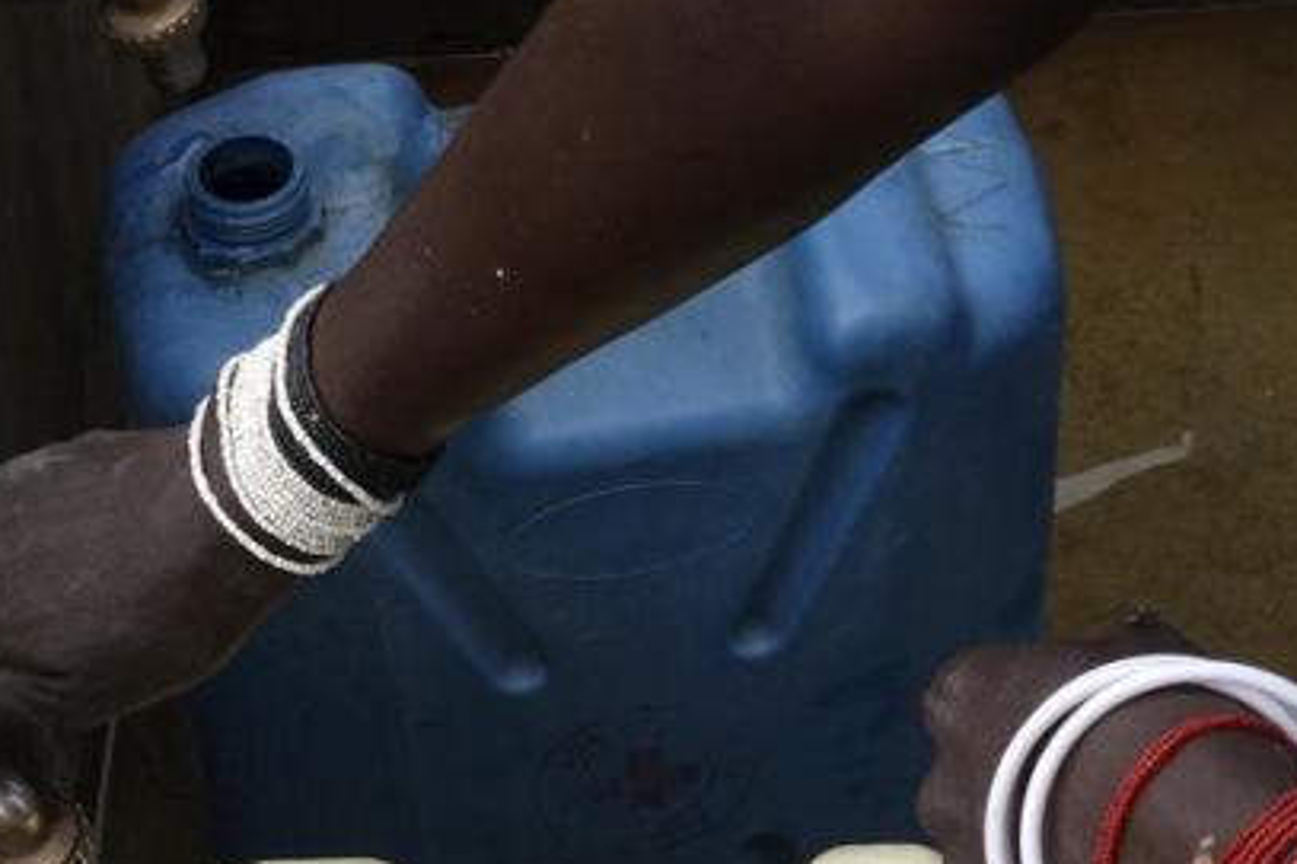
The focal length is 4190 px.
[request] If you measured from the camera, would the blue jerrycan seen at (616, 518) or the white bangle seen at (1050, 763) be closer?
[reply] Closer: the white bangle
